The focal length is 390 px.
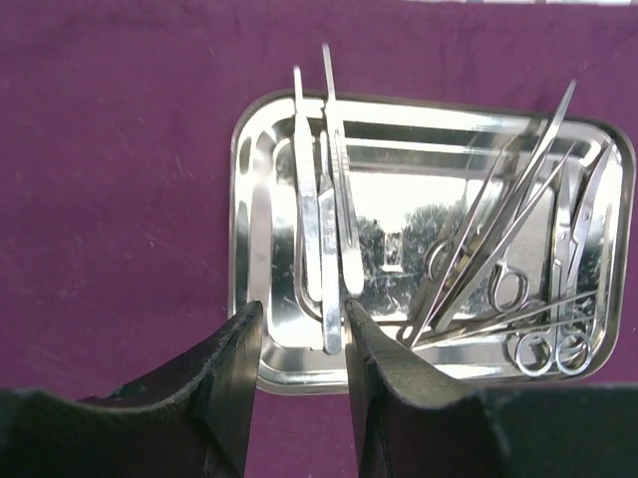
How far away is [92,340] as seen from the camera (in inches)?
8.24

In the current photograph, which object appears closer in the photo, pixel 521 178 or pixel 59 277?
pixel 59 277

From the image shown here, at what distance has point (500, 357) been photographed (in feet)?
0.82

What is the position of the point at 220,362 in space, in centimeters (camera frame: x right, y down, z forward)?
(-2.4, 2.7, 8.8)

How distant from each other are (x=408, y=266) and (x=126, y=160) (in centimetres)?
16.9

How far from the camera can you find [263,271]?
220mm

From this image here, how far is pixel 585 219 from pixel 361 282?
154mm

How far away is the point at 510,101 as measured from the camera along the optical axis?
0.787ft

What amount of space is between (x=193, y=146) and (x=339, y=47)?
0.327 ft

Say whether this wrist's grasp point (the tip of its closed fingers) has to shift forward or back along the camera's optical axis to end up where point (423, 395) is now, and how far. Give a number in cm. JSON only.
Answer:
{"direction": "back", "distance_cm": 8.3}

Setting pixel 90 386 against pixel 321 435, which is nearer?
pixel 90 386

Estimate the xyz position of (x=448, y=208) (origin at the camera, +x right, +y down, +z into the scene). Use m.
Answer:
(0.075, -0.021, 0.237)

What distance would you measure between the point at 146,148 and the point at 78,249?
0.07 m

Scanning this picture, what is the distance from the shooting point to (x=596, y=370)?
0.846 ft

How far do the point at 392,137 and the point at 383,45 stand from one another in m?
0.05

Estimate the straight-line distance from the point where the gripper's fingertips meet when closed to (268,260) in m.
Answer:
0.08

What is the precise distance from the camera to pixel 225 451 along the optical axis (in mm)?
87

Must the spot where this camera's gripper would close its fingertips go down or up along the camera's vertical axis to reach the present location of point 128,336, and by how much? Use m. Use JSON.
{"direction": "down", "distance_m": 0.027}

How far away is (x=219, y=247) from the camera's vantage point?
0.712 ft

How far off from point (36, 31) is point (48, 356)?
168 mm

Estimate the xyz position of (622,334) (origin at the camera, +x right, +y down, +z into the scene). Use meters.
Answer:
(0.206, 0.064, 0.267)

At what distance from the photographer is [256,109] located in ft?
0.70

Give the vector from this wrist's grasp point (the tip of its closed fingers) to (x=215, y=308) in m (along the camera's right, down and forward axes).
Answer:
(-0.054, 0.013, 0.071)

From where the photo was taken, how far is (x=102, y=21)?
0.20m

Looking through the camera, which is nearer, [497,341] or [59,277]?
[59,277]
